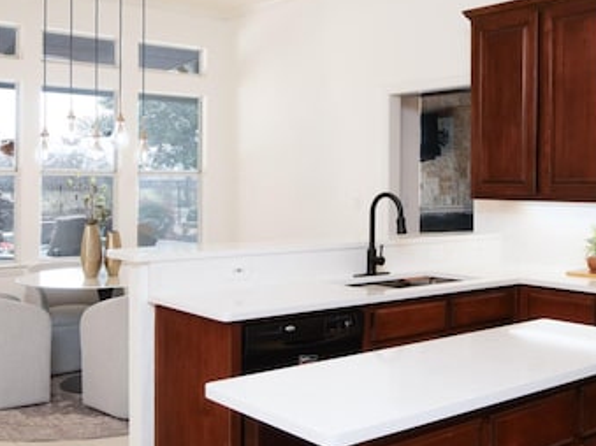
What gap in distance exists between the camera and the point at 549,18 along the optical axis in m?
3.98

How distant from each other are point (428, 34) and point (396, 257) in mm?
1948

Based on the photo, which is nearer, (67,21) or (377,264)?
(377,264)

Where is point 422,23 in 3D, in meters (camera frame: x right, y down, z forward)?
(0.93, -1.49, 5.30)

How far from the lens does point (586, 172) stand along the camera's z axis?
3.86 metres

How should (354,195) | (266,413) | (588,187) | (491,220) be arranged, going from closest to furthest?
(266,413), (588,187), (491,220), (354,195)

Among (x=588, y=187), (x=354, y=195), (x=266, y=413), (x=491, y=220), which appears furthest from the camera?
(x=354, y=195)

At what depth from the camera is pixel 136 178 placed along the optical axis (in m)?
6.90

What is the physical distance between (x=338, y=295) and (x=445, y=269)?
4.06 feet

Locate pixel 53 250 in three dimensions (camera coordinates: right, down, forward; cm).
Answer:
(-213, 23, 662)

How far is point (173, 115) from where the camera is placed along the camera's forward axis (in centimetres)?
722

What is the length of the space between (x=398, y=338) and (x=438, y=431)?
165 centimetres

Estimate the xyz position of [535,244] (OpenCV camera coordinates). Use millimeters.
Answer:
(1520, 142, 4568)

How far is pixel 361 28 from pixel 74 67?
260cm

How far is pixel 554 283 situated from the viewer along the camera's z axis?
3.76 metres

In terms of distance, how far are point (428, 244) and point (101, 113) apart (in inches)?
147

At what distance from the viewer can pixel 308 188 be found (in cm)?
644

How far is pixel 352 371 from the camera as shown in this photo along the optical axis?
2064mm

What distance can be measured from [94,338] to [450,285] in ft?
7.40

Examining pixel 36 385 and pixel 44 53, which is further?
pixel 44 53

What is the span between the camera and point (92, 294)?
6.02m

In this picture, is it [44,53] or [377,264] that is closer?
[377,264]

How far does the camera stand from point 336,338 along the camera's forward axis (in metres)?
3.18
